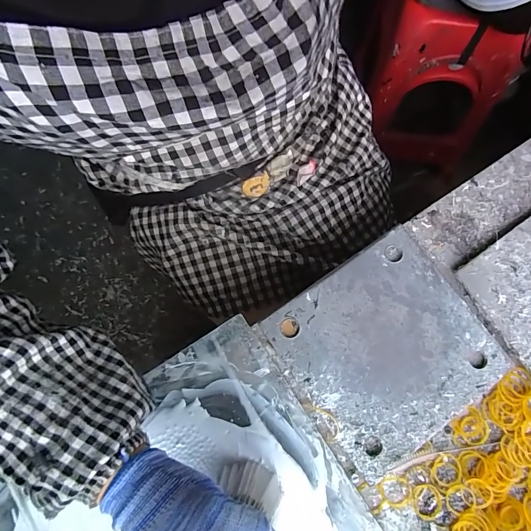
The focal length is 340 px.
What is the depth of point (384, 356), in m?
0.35
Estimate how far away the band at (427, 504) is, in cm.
33.0
